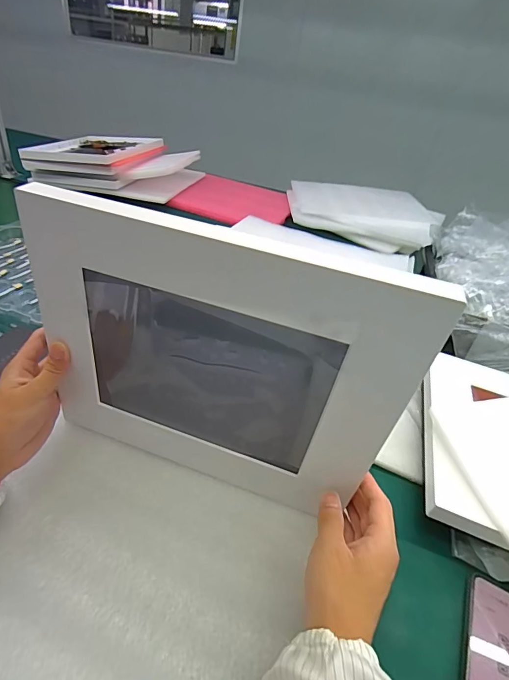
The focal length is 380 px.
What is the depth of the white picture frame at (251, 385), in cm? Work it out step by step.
Edges: (15, 195), (464, 309)
Actual size ≈ 38.5 cm
Apparent size = √((464 − 15)² + (309 − 195)²) = 463 px
Depth = focal length × actual size / apparent size = 380 × 38.5 / 463 = 31.6 cm
